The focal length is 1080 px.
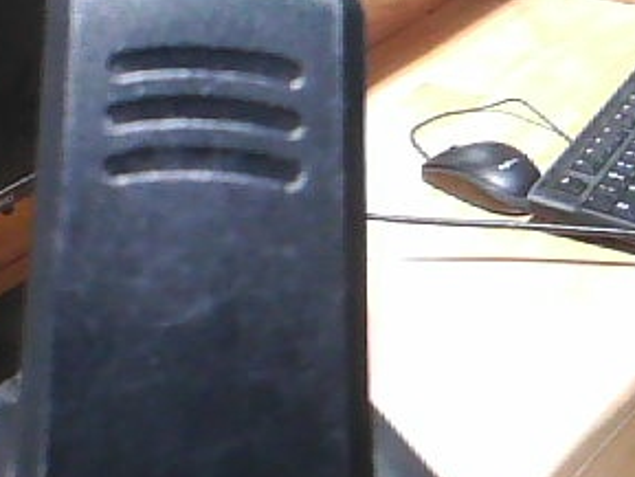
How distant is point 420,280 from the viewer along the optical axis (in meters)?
0.788

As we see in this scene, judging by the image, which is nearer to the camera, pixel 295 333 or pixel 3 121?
pixel 295 333

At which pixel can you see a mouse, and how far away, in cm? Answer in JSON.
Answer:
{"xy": [484, 174], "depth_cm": 87.5}

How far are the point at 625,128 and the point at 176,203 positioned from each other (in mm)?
865

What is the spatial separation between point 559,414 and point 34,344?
614 mm

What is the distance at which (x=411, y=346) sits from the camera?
2.407ft

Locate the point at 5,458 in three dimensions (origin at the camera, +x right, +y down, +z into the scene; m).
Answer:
(-0.027, 0.019, 0.091)

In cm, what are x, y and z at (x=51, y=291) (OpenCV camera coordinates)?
(-2.3, 0.5, 9.3)

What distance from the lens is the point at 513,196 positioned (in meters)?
0.858

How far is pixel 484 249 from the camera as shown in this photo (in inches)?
31.86

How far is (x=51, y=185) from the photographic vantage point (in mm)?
97

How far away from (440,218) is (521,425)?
21.8 centimetres

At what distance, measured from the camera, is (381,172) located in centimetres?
93.9

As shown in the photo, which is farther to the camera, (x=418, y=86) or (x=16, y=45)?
(x=418, y=86)

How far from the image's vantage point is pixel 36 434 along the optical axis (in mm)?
89

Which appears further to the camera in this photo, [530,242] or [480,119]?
[480,119]

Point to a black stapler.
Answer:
[203,361]

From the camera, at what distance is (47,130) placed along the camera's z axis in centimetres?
9.9
